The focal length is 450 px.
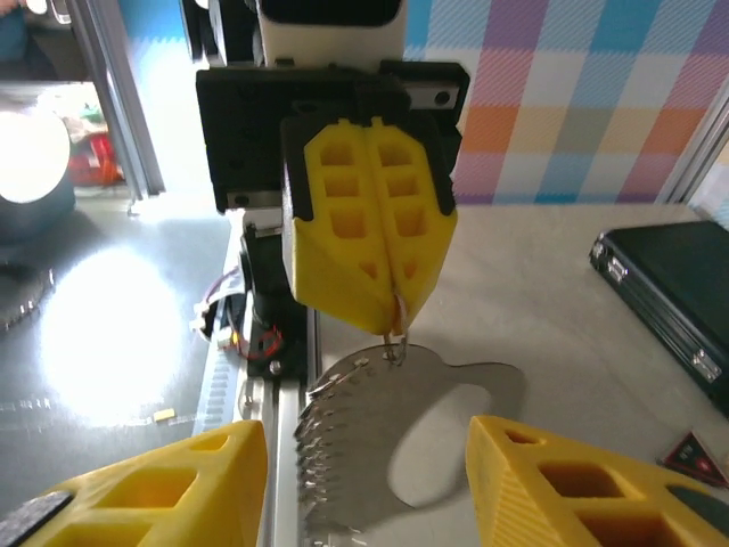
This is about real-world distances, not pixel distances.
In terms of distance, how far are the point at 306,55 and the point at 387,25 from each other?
1.19 inches

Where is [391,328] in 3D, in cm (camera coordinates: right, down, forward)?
(0.9, 1.5, 12.7)

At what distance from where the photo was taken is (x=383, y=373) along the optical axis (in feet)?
0.442

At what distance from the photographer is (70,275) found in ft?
2.055

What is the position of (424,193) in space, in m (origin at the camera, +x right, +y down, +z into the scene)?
(0.020, -0.025, 0.135)

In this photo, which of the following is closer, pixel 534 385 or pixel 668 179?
pixel 534 385

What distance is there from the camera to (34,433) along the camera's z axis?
0.453 meters

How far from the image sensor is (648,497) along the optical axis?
6.0 cm

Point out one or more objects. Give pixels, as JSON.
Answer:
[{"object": "keys", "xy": [359, 422]}, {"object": "tiny thin metal keyring", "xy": [394, 342]}]

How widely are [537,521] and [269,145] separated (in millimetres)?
141

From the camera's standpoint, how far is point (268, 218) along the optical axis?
0.201 m

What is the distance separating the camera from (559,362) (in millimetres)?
554

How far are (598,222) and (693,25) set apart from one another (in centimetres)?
32.8

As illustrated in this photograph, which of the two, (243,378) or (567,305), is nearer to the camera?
(243,378)

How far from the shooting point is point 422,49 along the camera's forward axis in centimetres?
68.1

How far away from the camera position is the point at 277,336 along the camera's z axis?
0.549m

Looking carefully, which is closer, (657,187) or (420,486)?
(420,486)

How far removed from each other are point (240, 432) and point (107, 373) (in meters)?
0.511
